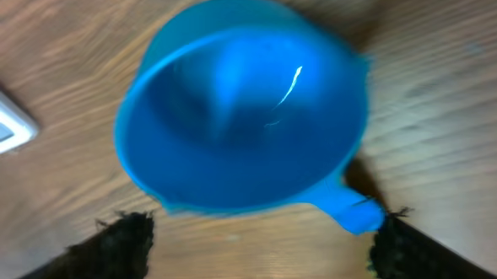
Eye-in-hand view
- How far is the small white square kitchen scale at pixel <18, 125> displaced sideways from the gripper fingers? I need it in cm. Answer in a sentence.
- The off-center distance of the small white square kitchen scale at pixel <18, 125> from the gripper centerline is 18.3 centimeters to the left.
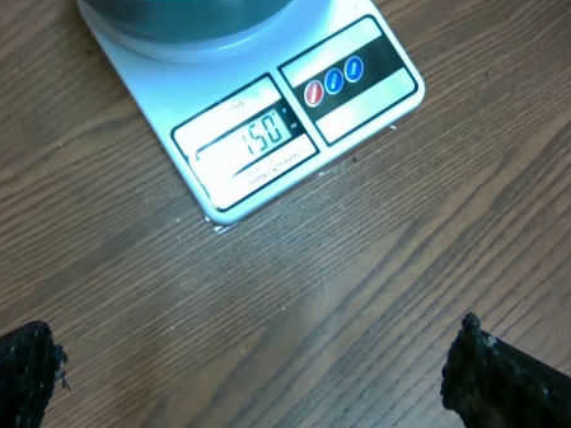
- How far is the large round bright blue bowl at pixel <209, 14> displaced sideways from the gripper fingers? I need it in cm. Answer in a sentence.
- The off-center distance of the large round bright blue bowl at pixel <209, 14> from the gripper centerline is 2.1 centimeters to the left.
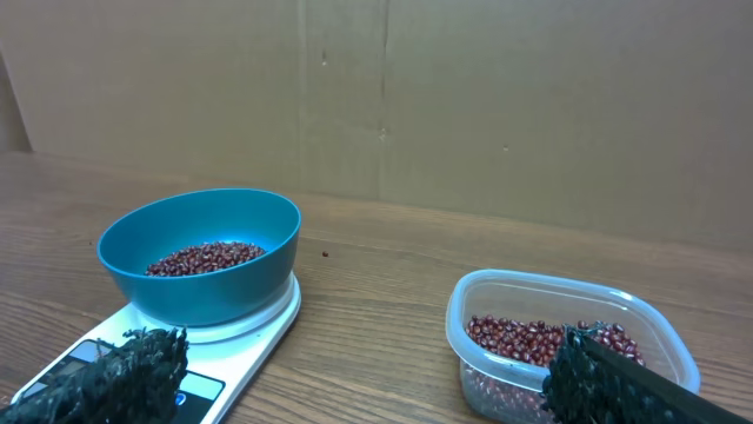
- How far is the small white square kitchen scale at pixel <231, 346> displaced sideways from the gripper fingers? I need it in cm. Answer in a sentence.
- The off-center distance of the small white square kitchen scale at pixel <231, 346> from the gripper centerline is 11.8 centimeters to the left.
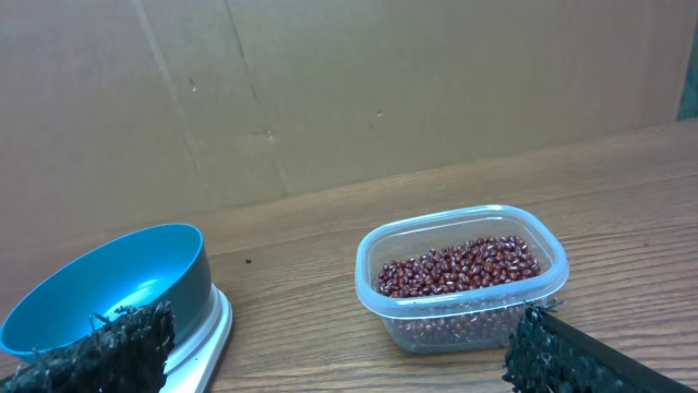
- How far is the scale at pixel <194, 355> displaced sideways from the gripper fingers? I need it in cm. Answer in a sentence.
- The off-center distance of the scale at pixel <194, 355> from the gripper centerline is 13.6 centimeters to the left.
